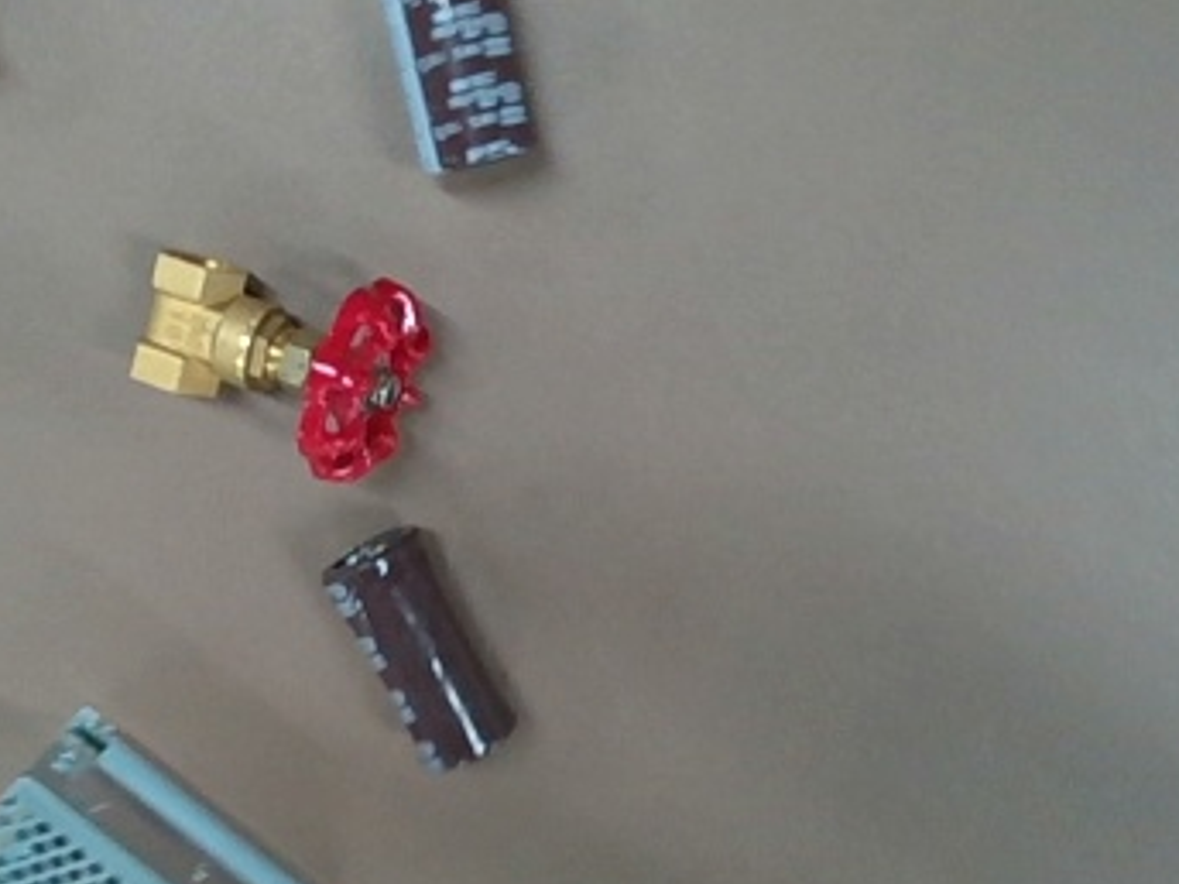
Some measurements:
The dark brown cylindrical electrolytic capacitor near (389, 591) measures 24 mm across.
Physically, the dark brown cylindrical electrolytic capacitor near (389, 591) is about 64 mm in length.
